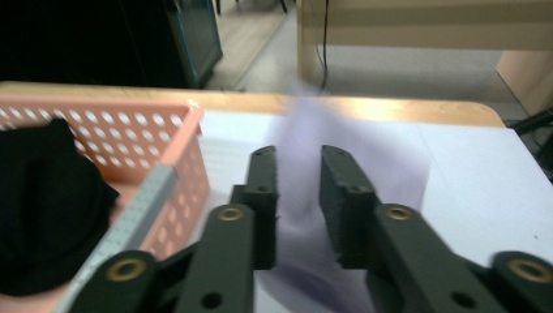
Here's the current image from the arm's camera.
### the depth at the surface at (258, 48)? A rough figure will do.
2.3 meters

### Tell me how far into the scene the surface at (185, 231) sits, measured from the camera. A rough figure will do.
0.2 meters

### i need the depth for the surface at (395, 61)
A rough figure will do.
1.9 meters

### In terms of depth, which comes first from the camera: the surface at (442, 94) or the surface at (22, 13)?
The surface at (22, 13)

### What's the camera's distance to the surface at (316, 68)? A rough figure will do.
1.6 meters

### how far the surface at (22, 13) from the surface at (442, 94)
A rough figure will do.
2.0 meters

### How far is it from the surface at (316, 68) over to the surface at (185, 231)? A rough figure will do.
1.5 meters

